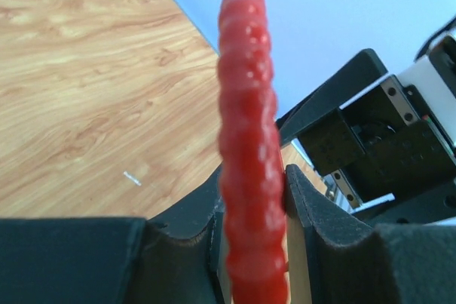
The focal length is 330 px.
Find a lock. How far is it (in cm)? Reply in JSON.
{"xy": [249, 131], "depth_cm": 9.6}
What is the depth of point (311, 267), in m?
0.064
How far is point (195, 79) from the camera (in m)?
0.614
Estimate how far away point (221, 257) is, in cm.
8.4
